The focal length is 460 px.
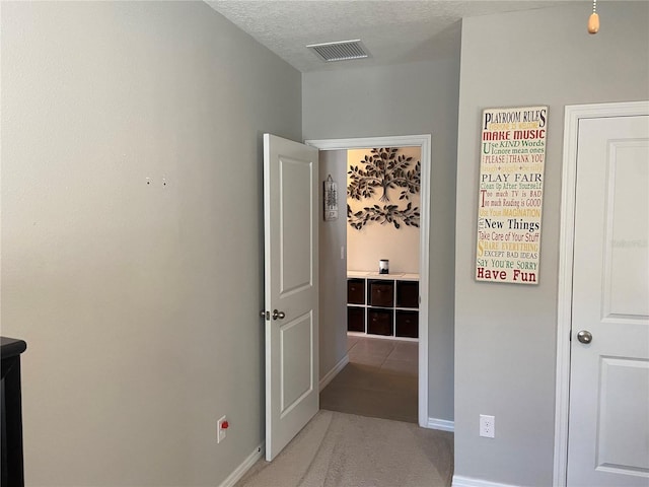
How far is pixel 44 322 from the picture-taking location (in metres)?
1.47

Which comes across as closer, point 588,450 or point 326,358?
point 588,450

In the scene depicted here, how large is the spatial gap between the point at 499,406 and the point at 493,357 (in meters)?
0.26

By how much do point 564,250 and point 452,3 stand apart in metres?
1.34

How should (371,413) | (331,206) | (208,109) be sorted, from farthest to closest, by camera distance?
(331,206) > (371,413) > (208,109)

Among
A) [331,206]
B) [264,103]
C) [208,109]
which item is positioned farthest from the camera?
[331,206]

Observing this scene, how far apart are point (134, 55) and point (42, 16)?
16.0 inches

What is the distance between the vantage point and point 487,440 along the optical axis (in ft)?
8.23

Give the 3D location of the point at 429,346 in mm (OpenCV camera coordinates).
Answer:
(752, 737, 3305)

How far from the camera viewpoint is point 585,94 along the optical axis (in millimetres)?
2260

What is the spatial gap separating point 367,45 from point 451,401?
248cm

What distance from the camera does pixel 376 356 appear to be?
16.4 ft

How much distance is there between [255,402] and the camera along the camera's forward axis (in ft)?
9.33

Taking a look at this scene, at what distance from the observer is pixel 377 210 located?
596 cm

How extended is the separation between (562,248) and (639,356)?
63 centimetres

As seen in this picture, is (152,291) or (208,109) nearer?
(152,291)

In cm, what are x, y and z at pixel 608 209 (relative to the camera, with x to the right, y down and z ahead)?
(139, -17, 226)

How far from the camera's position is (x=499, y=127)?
237cm

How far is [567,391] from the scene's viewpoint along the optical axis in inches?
93.2

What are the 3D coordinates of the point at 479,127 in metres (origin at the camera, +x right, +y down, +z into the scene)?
(0.81, -0.61, 2.43)

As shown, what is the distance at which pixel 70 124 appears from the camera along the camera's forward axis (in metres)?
1.55

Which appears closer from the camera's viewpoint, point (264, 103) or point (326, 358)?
point (264, 103)

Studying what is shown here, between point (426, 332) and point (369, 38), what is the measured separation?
1.99 m
